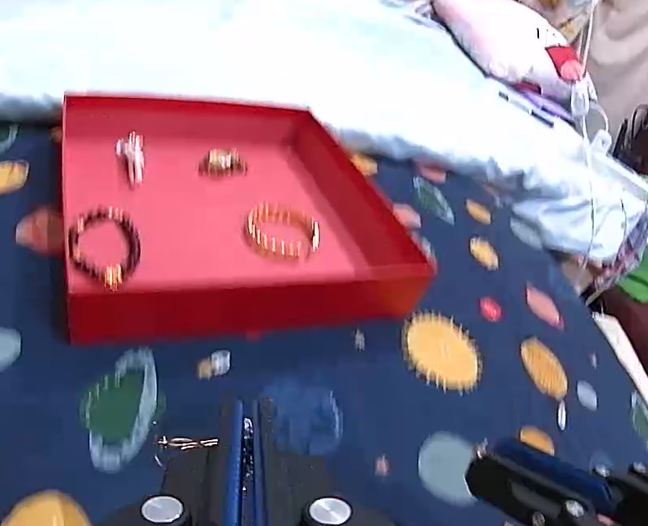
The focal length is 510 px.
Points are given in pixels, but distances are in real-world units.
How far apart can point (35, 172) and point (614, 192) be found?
894 millimetres

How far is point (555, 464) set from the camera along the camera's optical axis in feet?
0.577

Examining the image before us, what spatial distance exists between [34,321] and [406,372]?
24.1cm

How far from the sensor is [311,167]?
1.588 feet

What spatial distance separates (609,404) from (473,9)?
1061 mm

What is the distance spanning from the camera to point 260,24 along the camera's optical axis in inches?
28.83

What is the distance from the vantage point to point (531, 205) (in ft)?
2.284

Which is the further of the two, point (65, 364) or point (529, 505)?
point (65, 364)

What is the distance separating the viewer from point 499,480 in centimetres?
17.0

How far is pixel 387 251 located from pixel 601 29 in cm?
131.6

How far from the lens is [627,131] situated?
1227 millimetres

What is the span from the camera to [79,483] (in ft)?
0.660

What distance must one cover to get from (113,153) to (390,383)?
0.298m

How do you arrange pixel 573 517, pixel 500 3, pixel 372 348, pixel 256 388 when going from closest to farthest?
pixel 573 517, pixel 256 388, pixel 372 348, pixel 500 3

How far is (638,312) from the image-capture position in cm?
119.0

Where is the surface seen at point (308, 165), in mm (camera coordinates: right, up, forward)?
(-14, 95, 487)

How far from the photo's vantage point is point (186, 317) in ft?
0.903

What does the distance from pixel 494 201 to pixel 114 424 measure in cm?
52.6

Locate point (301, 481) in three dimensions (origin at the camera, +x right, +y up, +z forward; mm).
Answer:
(-3, -41, 88)

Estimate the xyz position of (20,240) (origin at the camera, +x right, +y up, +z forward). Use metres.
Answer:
(-0.206, 0.017, 0.299)

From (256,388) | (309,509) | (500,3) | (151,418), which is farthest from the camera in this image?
(500,3)

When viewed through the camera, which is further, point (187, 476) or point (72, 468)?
point (72, 468)

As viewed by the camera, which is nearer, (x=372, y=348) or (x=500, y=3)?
(x=372, y=348)
